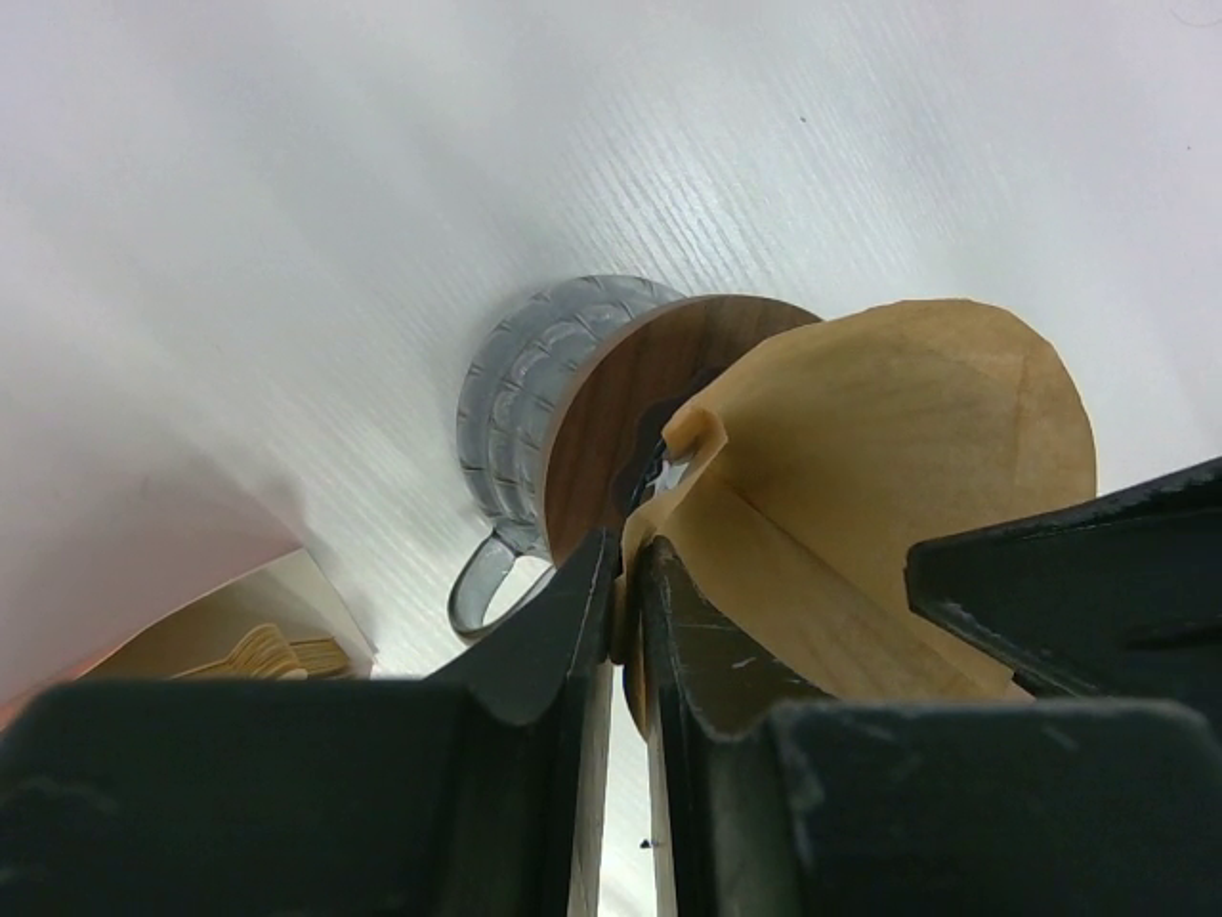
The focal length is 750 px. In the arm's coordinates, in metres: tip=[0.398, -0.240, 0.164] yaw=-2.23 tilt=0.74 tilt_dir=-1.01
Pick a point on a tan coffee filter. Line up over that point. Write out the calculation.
Tan coffee filter: pixel (888, 428)
Spot straight below the gripper: (585, 513)
Error right in the picture ≈ 0.056 m
Error up in the picture ≈ 0.023 m
Picture right, in the arm's axes = (cos(yaw), sin(yaw)) = (cos(-2.23), sin(-2.23)) = (-0.612, -0.790)
Picture up, in the arm's axes = (-sin(yaw), cos(yaw)) = (0.790, -0.612)
Move = error right · picture right + error up · picture up = 0.056 · (-0.612, -0.790) + 0.023 · (0.790, -0.612) = (-0.016, -0.058) m
Goal = tip + move = (0.398, -0.240) + (-0.016, -0.058) = (0.382, -0.298) m
Distance to move = √((-0.016)² + (-0.058)²) = 0.060 m
Lined up to begin with (within 0.02 m)? 0.060 ≥ 0.02, so no
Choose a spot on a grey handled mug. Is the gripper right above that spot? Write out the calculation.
Grey handled mug: pixel (527, 363)
Spot straight below the gripper: (585, 513)
Error right in the picture ≈ 0.000 m
Error up in the picture ≈ 0.033 m
Picture right, in the arm's axes = (cos(yaw), sin(yaw)) = (cos(-2.23), sin(-2.23)) = (-0.612, -0.790)
Picture up, in the arm's axes = (-sin(yaw), cos(yaw)) = (0.790, -0.612)
Move = error right · picture right + error up · picture up = 0.000 · (-0.612, -0.790) + 0.033 · (0.790, -0.612) = (0.026, -0.020) m
Goal = tip + move = (0.398, -0.240) + (0.026, -0.020) = (0.424, -0.260) m
Distance to move = √(0.026² + (-0.020)²) = 0.033 m
Lined up (within 0.02 m)? 0.033 ≥ 0.02, so no
